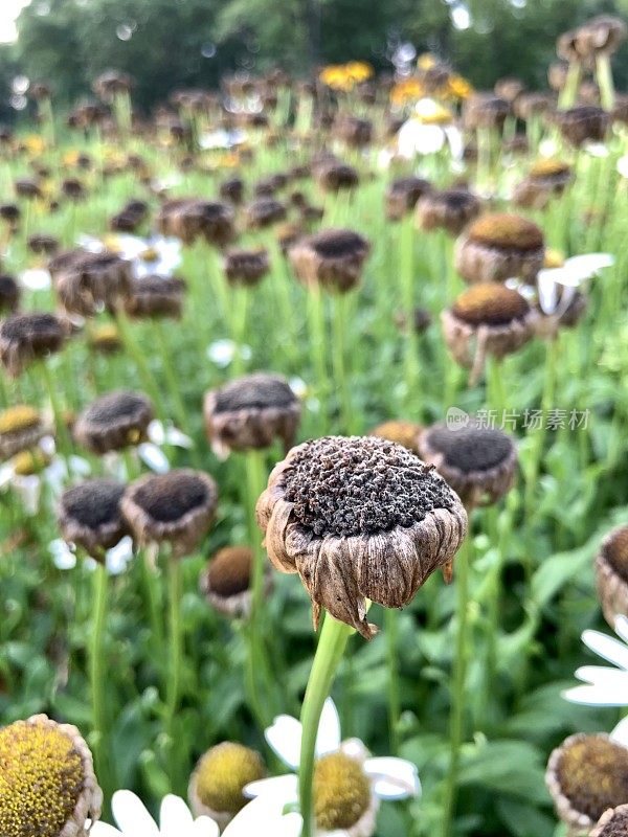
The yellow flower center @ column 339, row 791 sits 0.206 m from the camera.
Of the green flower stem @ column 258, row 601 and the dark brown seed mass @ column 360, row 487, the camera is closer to the dark brown seed mass.
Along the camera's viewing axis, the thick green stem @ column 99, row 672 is 0.248 m out.
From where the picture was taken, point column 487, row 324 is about 0.271 m away.
